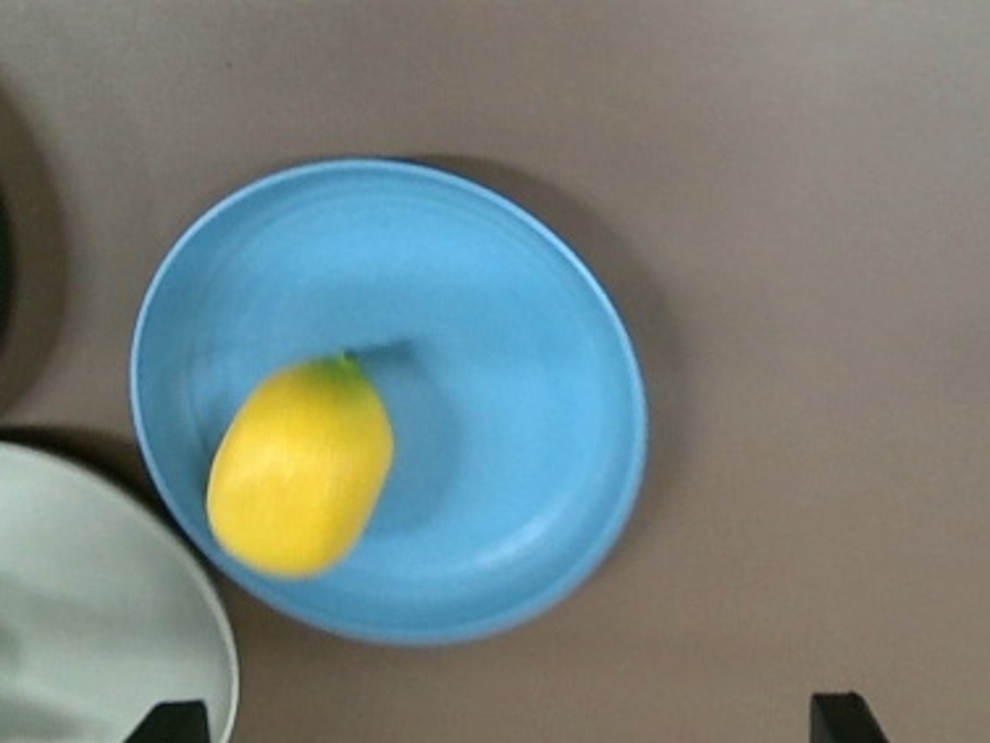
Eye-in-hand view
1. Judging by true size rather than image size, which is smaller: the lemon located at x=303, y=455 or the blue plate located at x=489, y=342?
the lemon
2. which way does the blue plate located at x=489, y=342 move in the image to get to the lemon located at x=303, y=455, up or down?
down
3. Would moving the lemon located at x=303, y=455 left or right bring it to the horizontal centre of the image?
right
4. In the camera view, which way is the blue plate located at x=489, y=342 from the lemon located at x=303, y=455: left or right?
right
